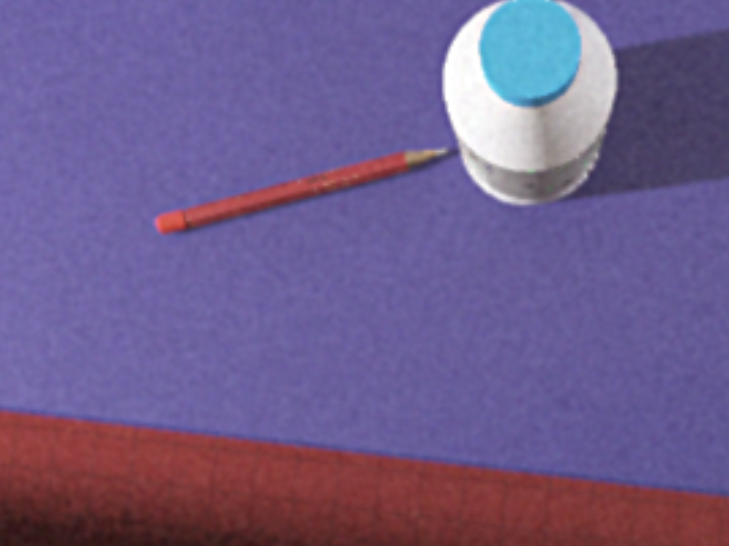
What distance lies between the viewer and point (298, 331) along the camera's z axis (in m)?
0.485

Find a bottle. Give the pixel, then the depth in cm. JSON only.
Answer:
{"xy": [531, 96], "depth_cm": 35.6}

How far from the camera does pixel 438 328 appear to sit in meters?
0.478

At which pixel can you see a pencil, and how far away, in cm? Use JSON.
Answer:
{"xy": [293, 189], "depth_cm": 48.3}

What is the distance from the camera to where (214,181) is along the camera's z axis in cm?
49.5

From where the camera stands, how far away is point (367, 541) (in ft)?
3.802

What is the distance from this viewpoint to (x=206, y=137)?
0.498 m

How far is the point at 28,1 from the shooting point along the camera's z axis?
0.513m

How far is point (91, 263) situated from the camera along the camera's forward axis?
19.64 inches
